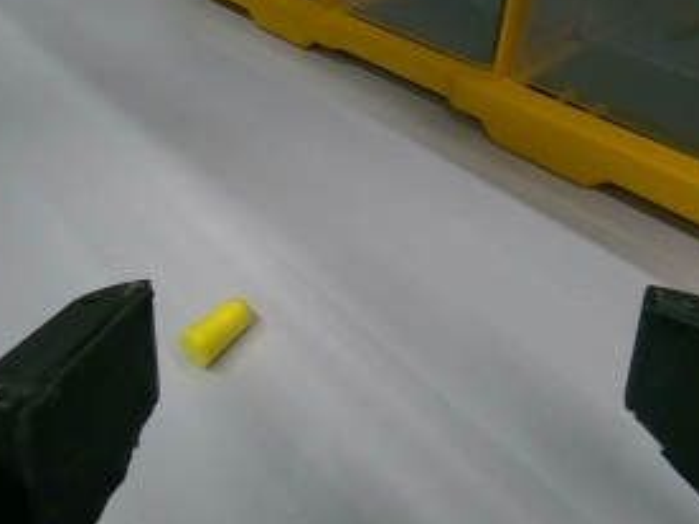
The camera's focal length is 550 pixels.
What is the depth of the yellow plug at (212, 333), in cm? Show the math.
True size ≈ 2.5 cm
Edge pixels: (189, 357), (245, 301)
Size in the image = √((245 − 189)² + (357 − 301)²) = 79 px
Depth = focal length × true size ÷ size in the image = 550 × 2.5 ÷ 79 = 17.4 cm
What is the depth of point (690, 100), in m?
0.202
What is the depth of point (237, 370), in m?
0.172
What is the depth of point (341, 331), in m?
0.182
